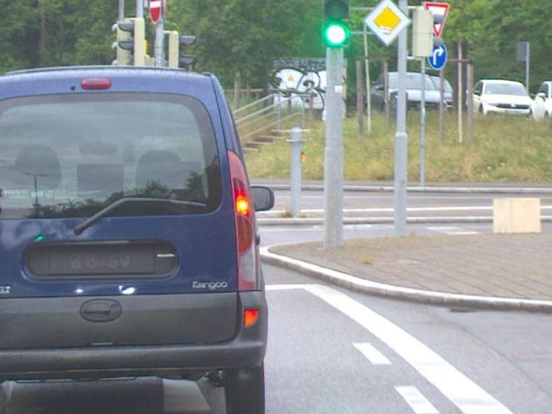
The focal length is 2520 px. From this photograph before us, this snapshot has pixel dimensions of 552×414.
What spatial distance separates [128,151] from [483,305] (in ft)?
31.0

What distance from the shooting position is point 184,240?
11570mm

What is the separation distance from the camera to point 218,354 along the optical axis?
11.6 metres

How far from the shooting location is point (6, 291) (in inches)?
451

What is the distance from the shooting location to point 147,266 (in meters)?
11.5

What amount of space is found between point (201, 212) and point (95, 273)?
555 mm

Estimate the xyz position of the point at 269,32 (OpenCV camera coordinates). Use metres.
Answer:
(-0.18, -4.57, 66.55)

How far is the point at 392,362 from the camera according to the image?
16430 millimetres

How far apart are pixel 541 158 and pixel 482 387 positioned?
3849 cm

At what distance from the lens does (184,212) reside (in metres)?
11.5

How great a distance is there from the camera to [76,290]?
11.5 metres

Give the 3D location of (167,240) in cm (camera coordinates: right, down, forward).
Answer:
(-50, 15, 1155)

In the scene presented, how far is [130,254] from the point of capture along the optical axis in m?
11.4

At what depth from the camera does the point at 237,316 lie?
1155cm

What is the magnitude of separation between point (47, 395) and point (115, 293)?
600mm

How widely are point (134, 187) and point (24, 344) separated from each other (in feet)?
2.83

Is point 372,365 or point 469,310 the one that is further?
point 469,310

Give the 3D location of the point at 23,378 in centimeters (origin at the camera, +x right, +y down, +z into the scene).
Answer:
(-113, 77, 1139)

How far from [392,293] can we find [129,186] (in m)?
10.7
